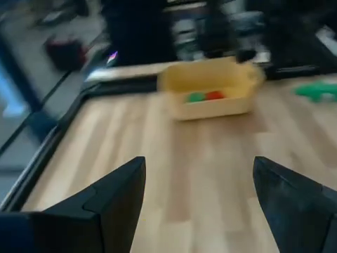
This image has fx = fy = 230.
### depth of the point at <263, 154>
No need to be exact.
I'd say 15 in.

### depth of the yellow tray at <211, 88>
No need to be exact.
I'd say 23 in.

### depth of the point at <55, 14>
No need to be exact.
I'd say 181 in.

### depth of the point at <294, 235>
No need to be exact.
I'd say 3 in.

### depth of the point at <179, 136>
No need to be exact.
I'd say 18 in.

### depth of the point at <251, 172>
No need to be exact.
I'd say 14 in.

